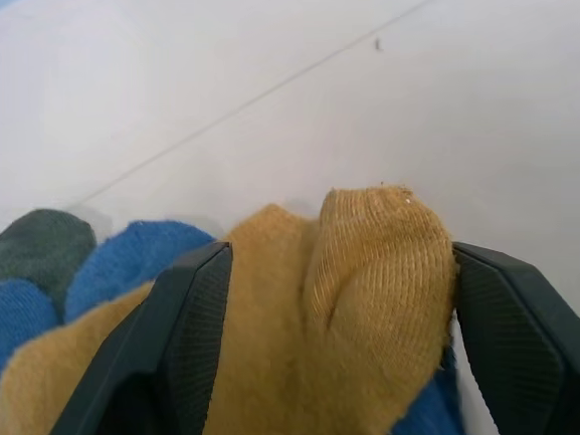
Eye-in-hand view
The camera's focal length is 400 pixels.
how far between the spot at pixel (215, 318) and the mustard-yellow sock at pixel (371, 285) Approx. 36 millimeters.
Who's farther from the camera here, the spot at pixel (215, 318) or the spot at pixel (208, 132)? The spot at pixel (208, 132).
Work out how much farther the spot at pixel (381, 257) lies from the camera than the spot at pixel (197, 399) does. Approx. 21 millimeters.
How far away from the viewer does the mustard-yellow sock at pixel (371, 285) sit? Approx. 91 millimeters.
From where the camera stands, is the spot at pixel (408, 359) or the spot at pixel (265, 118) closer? The spot at pixel (408, 359).
